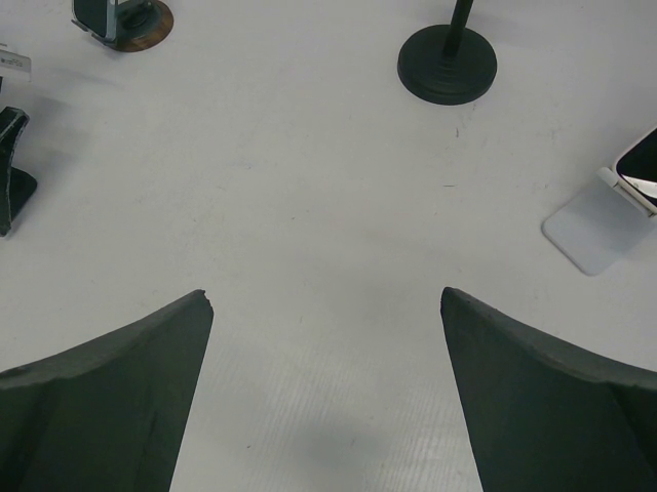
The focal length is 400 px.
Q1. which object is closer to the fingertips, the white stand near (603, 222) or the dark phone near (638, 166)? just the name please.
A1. the dark phone

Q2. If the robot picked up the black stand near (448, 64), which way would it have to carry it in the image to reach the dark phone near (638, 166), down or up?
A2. down

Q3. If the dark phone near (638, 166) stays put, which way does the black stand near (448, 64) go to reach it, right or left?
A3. right

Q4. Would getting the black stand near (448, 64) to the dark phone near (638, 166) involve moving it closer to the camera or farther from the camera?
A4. closer

